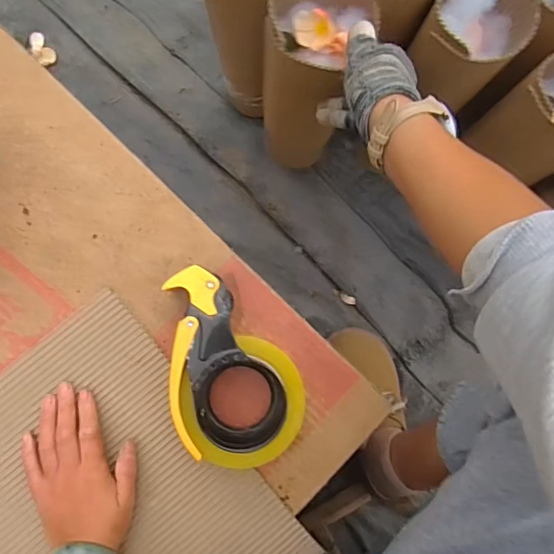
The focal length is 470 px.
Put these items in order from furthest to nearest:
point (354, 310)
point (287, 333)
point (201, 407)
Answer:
1. point (354, 310)
2. point (287, 333)
3. point (201, 407)

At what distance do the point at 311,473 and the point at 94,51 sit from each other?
0.654m

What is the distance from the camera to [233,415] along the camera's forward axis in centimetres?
44.8

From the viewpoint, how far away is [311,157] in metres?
0.699

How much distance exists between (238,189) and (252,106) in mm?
118

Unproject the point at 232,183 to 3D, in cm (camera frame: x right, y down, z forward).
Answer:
(-6.8, -13.9, 69.3)

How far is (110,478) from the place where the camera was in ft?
1.339

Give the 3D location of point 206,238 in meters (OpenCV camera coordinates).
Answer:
(-0.070, -0.038, 0.455)

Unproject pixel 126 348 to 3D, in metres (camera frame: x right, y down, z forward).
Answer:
(-0.145, 0.068, 0.440)

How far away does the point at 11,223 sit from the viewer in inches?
17.27

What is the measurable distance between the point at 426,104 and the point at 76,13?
61.0 cm

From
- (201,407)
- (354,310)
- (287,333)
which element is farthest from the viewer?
(354,310)

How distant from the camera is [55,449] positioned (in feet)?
1.323

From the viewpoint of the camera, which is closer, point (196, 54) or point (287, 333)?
point (287, 333)

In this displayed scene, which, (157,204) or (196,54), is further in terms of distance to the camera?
(196,54)

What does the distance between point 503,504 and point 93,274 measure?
384 mm

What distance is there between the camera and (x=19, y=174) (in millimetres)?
443

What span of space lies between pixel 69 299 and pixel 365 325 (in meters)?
0.419

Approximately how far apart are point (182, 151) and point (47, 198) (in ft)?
0.937

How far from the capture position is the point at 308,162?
0.702 m

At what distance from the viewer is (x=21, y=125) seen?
0.444 metres

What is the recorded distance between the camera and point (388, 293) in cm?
70.4

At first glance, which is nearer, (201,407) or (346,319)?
(201,407)
